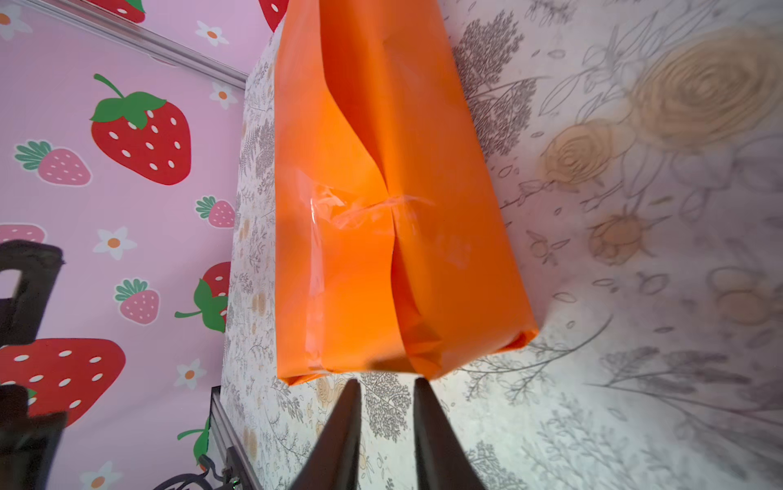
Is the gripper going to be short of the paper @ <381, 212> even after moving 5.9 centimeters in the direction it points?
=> no
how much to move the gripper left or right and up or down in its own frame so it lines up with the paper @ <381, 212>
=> left by 0.1 centimeters, up by 4.9 centimeters
